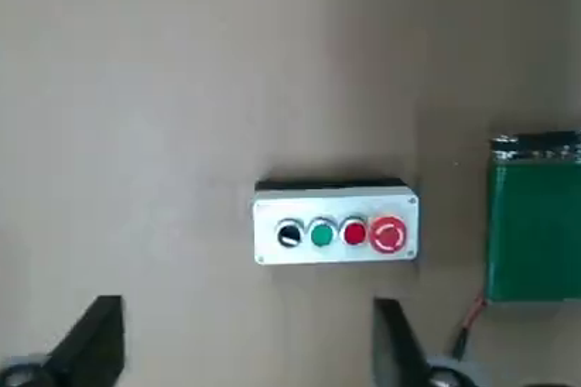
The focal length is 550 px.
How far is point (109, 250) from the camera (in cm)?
63.9
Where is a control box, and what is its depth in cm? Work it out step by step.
Position in the image: (334, 222)
Endpoints: (253, 221), (420, 221)
Size in the image = 420 - 253 = 167 px
Physical size: about 17.2 cm
Depth = focal length * physical size / size in the image = 550 * 17.2 / 167 = 56.6 cm
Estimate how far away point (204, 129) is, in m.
0.613
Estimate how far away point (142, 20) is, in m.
0.589
